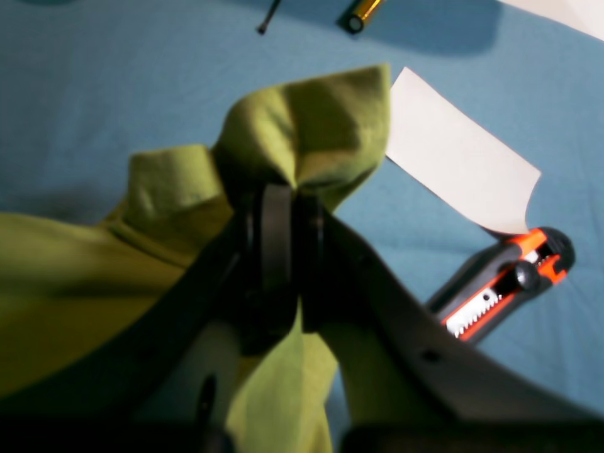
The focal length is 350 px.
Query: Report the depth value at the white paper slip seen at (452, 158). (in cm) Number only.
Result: 25.8
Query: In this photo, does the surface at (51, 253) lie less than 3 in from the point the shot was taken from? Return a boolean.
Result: false
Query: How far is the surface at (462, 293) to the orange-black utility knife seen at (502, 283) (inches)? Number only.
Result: 1.2
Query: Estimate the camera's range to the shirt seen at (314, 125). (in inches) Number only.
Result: 4.3
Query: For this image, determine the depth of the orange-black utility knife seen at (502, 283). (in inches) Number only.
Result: 8.8
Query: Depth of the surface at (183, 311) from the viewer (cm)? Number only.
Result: 6.7
